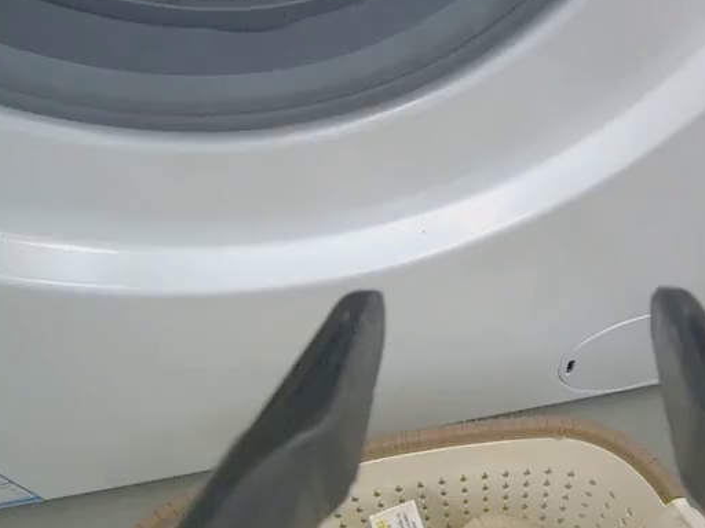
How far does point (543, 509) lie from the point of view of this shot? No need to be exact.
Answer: Its depth is about 40 centimetres.
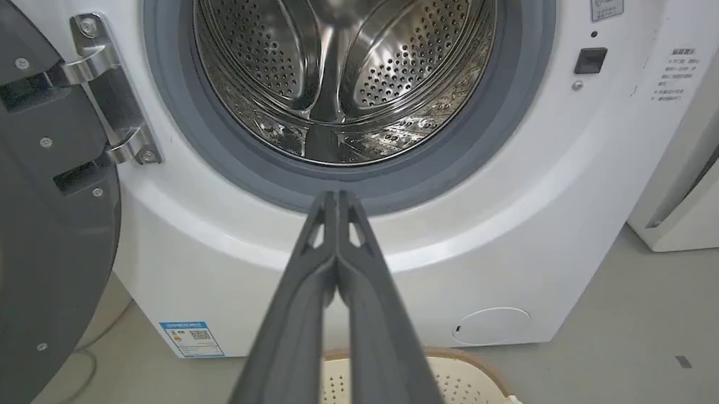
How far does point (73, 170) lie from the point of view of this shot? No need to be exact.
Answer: Its depth is about 27 centimetres.
